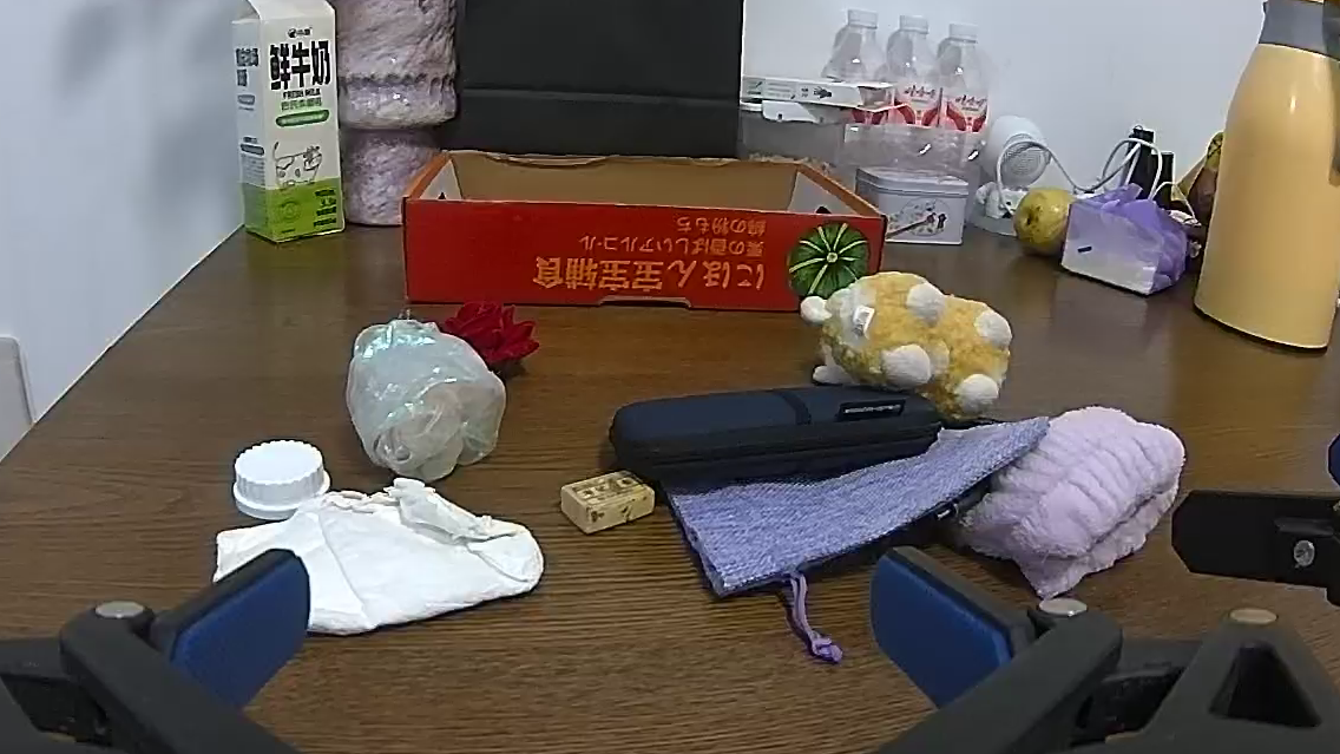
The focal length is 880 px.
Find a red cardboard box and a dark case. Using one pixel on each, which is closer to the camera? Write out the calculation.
Red cardboard box: pixel (493, 227), depth ≈ 57.0 cm
Dark case: pixel (821, 428), depth ≈ 35.2 cm
Compare the depths: 35.2 < 57.0
Answer: dark case
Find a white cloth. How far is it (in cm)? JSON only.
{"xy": [395, 556], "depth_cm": 29.6}
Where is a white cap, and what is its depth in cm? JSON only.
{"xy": [277, 477], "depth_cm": 33.6}
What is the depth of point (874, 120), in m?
0.866
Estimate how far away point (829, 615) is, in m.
0.290
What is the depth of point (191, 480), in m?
0.357
